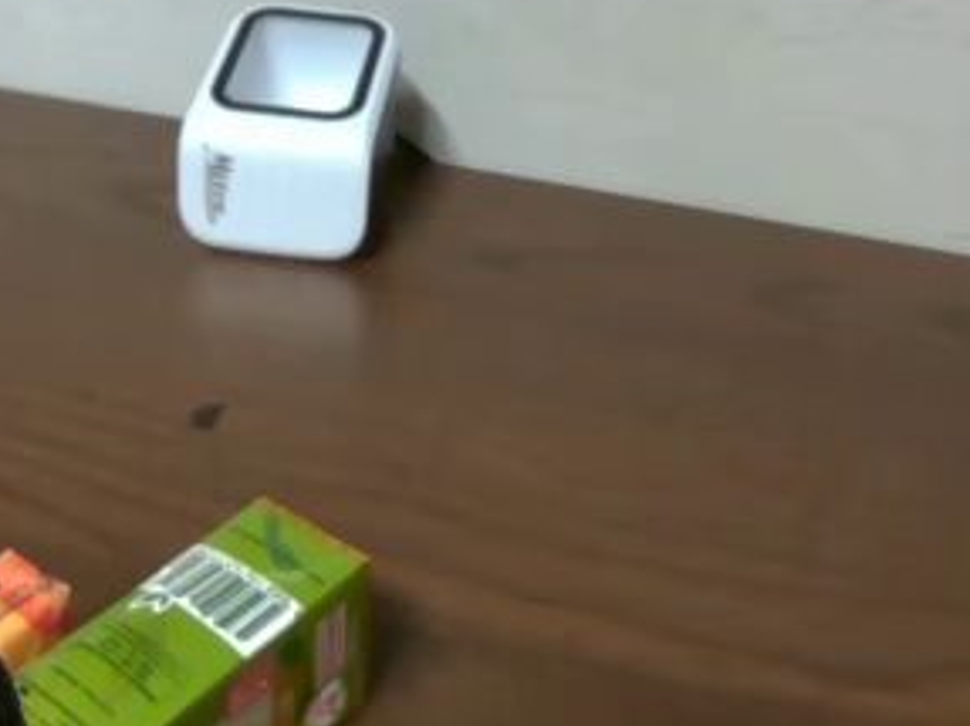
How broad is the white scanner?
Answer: It measures about 3.5 in.
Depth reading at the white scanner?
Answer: Estimated at 19.1 in.
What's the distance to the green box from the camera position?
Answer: The green box sits about 8.7 in away.
